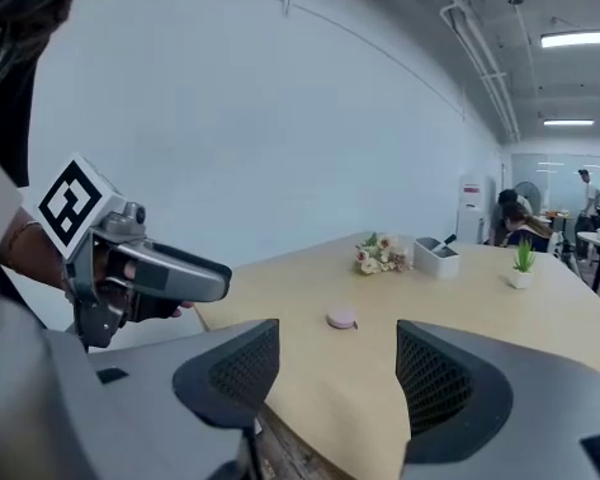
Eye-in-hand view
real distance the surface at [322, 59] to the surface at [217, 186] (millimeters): 956
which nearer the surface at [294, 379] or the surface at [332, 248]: surface at [294, 379]
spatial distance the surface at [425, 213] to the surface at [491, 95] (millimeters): 2825
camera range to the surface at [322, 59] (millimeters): 861
